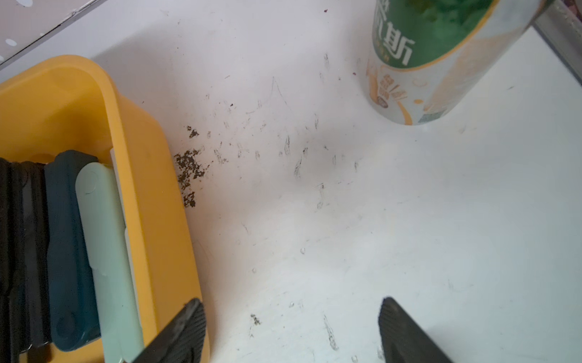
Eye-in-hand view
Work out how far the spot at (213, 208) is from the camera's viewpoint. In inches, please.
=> ~8 inches
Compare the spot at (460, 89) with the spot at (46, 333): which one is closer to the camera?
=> The spot at (460, 89)
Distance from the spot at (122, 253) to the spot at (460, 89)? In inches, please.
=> ~9 inches
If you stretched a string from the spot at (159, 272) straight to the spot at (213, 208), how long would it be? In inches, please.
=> ~3 inches
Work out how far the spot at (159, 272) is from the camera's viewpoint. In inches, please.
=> ~5 inches
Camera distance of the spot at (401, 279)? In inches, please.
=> ~6 inches
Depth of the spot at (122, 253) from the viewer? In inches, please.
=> ~7 inches
